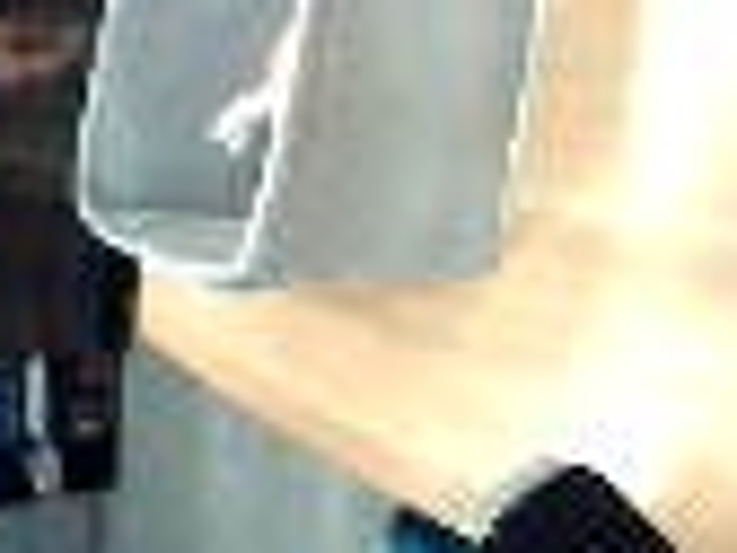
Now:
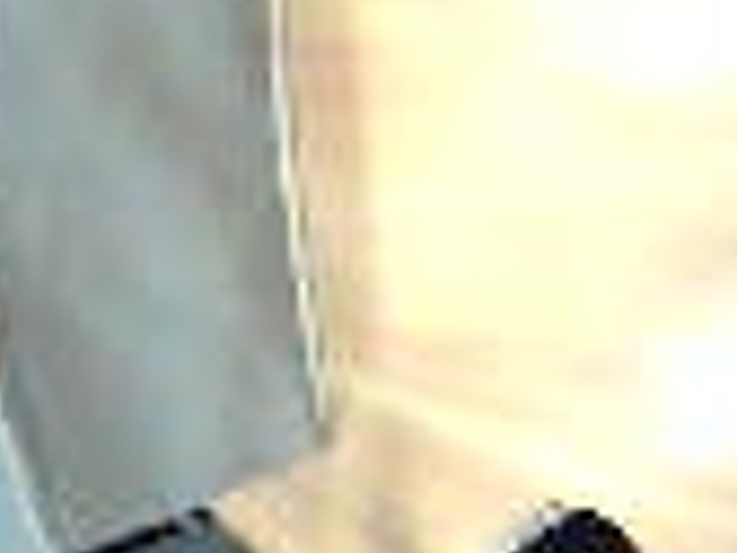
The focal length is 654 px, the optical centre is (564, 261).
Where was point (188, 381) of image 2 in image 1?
[431, 141]
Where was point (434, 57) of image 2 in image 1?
out of view
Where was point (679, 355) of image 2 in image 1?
out of view
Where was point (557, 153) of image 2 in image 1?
out of view
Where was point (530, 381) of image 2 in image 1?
out of view
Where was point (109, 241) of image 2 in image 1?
out of view
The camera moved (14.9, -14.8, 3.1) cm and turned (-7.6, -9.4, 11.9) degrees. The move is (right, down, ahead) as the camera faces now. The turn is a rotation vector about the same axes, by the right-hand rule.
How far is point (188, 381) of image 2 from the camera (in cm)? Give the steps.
Same point in image 1: (431, 141)
Lens distortion: too large to triangulate
Depth ≈ 28.2 cm
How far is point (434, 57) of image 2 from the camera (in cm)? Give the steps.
Same point in image 1: out of view, so can't triangulate
Depth ≈ 23.5 cm
